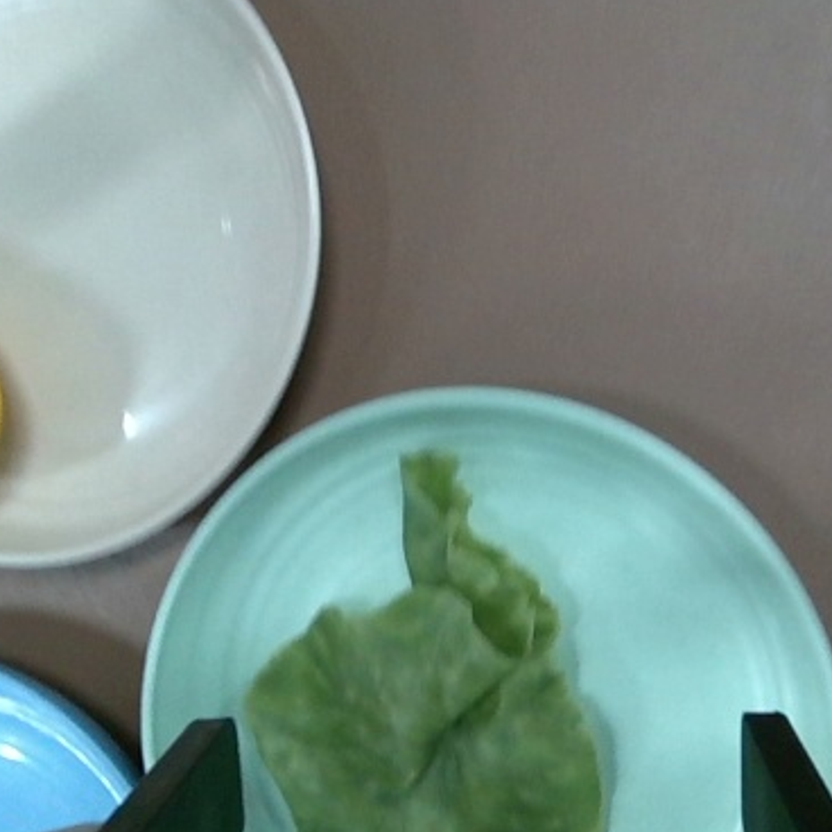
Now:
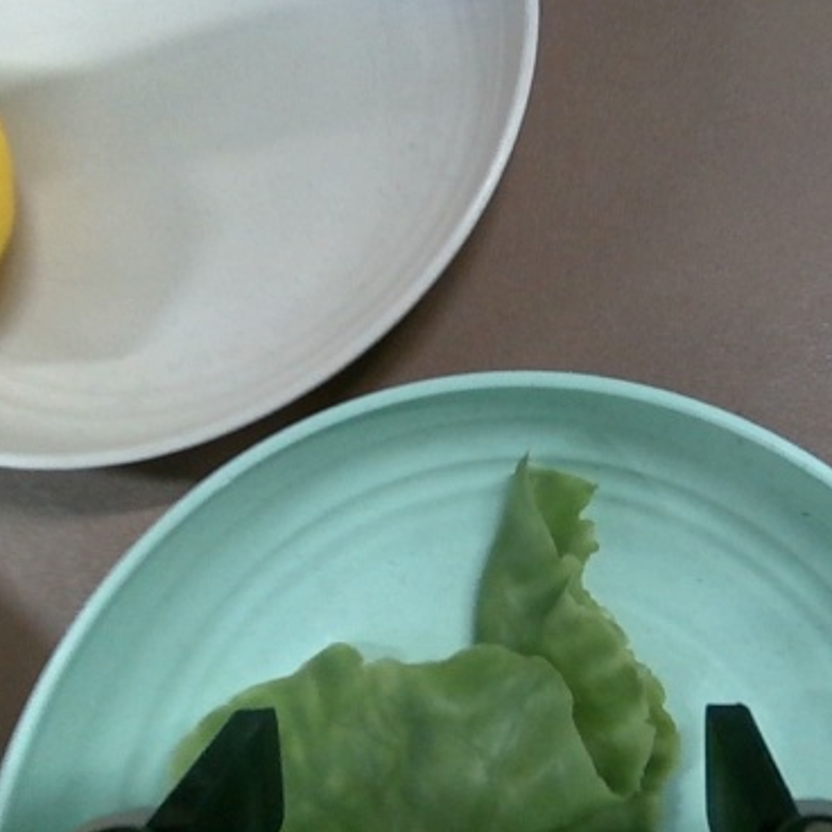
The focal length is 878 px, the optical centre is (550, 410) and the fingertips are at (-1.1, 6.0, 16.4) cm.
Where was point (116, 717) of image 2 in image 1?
[202, 688]
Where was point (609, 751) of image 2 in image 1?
[508, 633]
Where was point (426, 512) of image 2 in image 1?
[354, 501]
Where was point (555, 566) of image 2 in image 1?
[443, 522]
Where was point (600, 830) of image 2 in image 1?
[521, 679]
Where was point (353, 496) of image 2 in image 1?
[301, 507]
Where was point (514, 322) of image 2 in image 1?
[377, 340]
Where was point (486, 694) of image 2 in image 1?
[420, 619]
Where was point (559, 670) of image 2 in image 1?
[461, 592]
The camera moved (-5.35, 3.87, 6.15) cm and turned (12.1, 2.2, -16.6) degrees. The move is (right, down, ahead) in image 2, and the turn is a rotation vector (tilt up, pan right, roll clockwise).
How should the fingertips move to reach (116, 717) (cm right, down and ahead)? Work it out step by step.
Same point in image 1: (202, 688)
Lens distortion: small
With the camera's turn undone = (202, 688) rotated by (-12.1, -2.2, 16.6) degrees = (31, 781)
Shift in x = 31 - 116 = -85 px
Pixels from centre = 31 - 550 = -519 px
Depth = (focal length * move right - pixels from centre * move ahead) / shift = (878 * (-5.35) - (-519) * 6.15) / (-85) = (-4697.3 - (-3191.85)) / (-85) = -1505.45 / (-85) = 17.7 cm
Right of the camera = (x - centre x) * depth / focal length = (116 - 550) * 17.7 / 878 = -8.7 cm
Down from the camera = (y - centre y) * depth / focal length = (717 - 410) * 17.7 / 878 = 6.2 cm
Offset = (right, down, depth) - fingertips = (-8.7, 6.2, 17.7) - (-1.1, 6.0, 16.4) = (-7.6, 0.2, 1.3) cm
Would closing now pinch that exact spot? no
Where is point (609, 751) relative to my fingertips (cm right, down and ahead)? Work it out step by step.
Same point in image 1: (508, 633)
Lens distortion: small
With the camera's turn undone = (508, 633) rotated by (-12.1, -2.2, 16.6) degrees = (374, 814)
Shift in x = 374 - 609 = -235 px
Pixels from centre = 374 - 550 = -176 px
Depth = (focal length * move right - pixels from centre * move ahead) / shift = (878 * (-5.35) - (-176) * 6.15) / (-235) = (-4697.3 - (-1082.4)) / (-235) = -3614.9 / (-235) = 15.4 cm
Right of the camera = (x - centre x) * depth / focal length = (609 - 550) * 15.4 / 878 = 1.0 cm
Down from the camera = (y - centre y) * depth / focal length = (751 - 410) * 15.4 / 878 = 6.0 cm
Offset = (right, down, depth) - fingertips = (1.0, 6.0, 15.4) - (-1.1, 6.0, 16.4) = (2.1, 0.0, -1.0) cm
Would closing now pinch that exact spot? maybe
